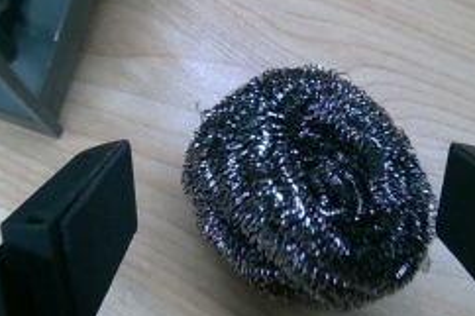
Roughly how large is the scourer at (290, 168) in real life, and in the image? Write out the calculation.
Physical span: about 6.8 cm
Opposite edges: (228, 97), (396, 289)
Span in the image = sqrt((396 - 228)^2 + (289 - 97)^2) = 255 px
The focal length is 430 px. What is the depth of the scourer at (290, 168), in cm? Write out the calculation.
Depth = focal length * physical span / span in the image = 430 * 6.8 / 255 = 11.5 cm
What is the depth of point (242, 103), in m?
0.121
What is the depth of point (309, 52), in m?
0.165
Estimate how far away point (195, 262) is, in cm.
13.8
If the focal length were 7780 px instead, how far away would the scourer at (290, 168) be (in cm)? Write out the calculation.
Depth = focal length * physical span / span in the image = 7780 * 6.8 / 255 = 207.5 cm
